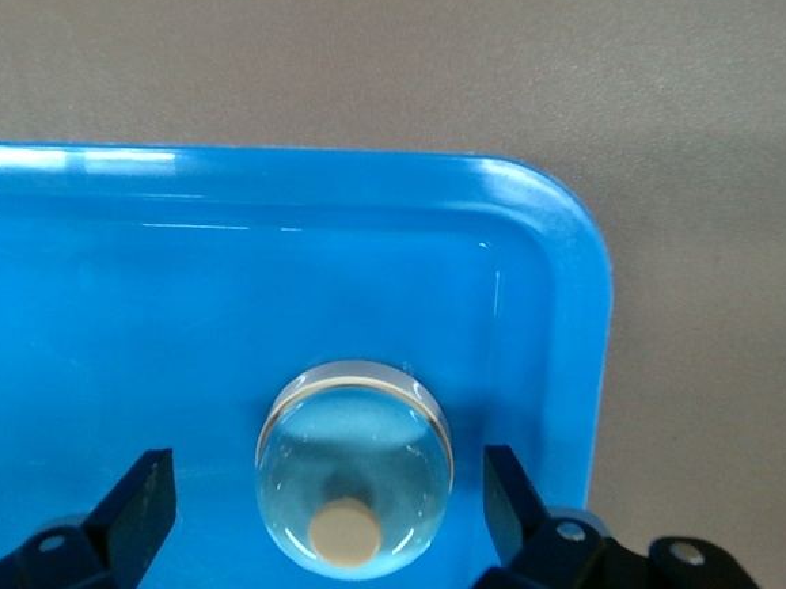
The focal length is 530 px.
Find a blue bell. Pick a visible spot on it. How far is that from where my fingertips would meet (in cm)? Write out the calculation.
Where the fingertips would meet: pixel (328, 456), depth ≈ 16.4 cm
Blue bell: pixel (356, 467), depth ≈ 14.3 cm
Forward = object depth − fingertip depth = 14.3 − 16.4 = -2.1 cm
Right of the fingertips ≈ 0.9 cm
Down from the fingertips ≈ -0.5 cm
Distance = √(forward² + right² + down²) = √((-2.1)² + 0.9² + (-0.5)²) = 2.3 cm
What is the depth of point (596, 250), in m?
0.13
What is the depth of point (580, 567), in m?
0.09
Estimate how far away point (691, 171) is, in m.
0.16
